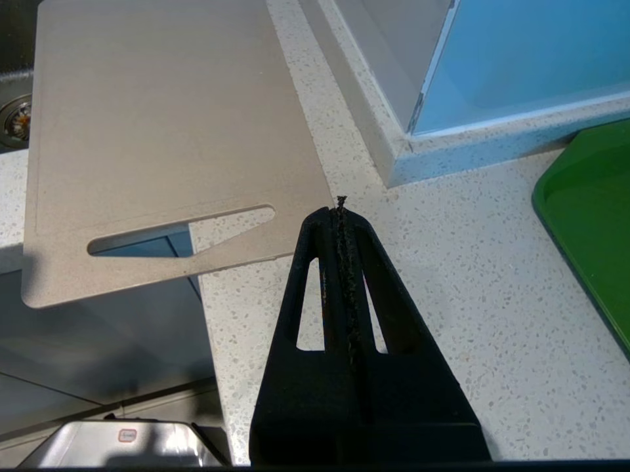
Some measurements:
> How much farther from the camera is the cutting board at (162,131) than point (612,389)? Answer in centimeters.
9.2 cm
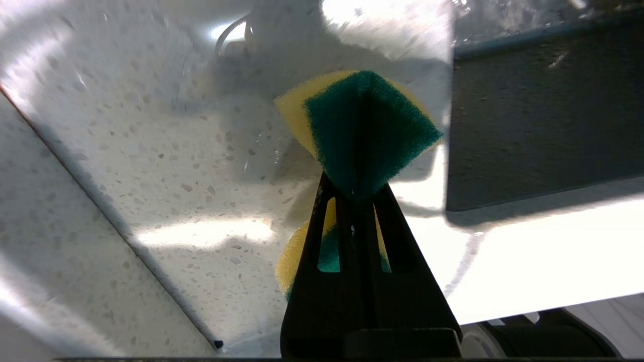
> How much farther from the camera is point (497,102) than point (88,202)? Answer in centimeters.
11.7 cm
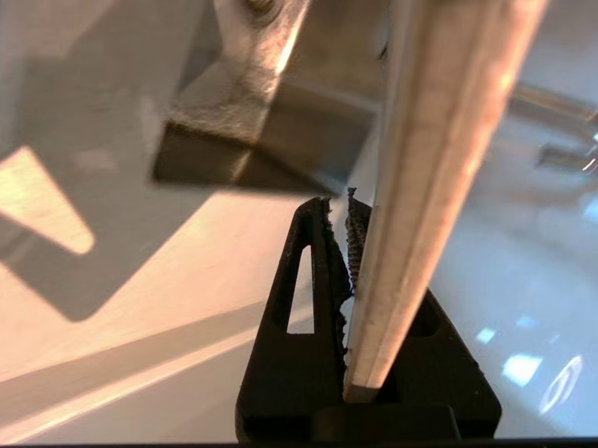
> How much farther from the camera is point (520,180) than point (72,423)? Answer in centimeters.
33.5 cm
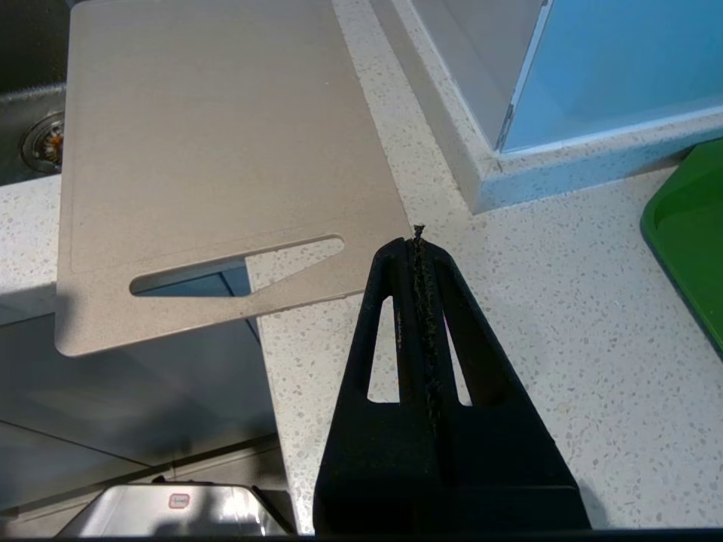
> How much farther from the camera is point (53,33) than point (322,35)? Answer in centimeters.
21.5 cm
